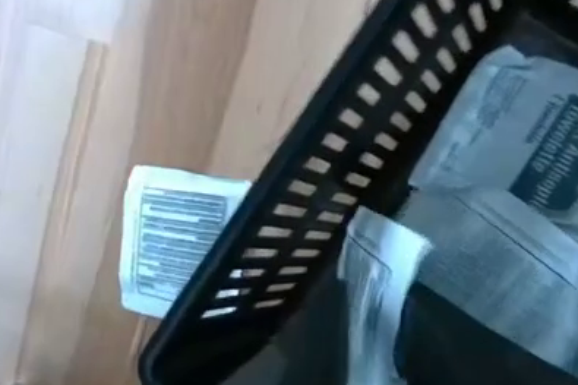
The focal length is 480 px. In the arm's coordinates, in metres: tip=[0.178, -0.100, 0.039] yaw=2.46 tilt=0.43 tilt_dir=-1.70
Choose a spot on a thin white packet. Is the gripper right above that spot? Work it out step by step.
Thin white packet: pixel (384, 251)
Spot straight below the gripper: (377, 306)
Offset right in the image: about 0.002 m
Offset up in the image: about 0.013 m
Image right, in the arm's axes = (cos(yaw), sin(yaw)) = (cos(2.46), sin(2.46)) = (-0.777, 0.630)
Image up, in the arm's axes = (-sin(yaw), cos(yaw)) = (-0.630, -0.777)
Move = offset right * image right + offset up * image up = 0.002 * (-0.777, 0.630) + 0.013 * (-0.630, -0.777) = (-0.010, -0.009) m
Goal = tip + move = (0.178, -0.100) + (-0.010, -0.009) = (0.168, -0.109) m
Distance to move = sqrt((-0.010)^2 + (-0.009)^2) = 0.013 m
Lined up (within 0.02 m)? 0.013 < 0.02, so yes
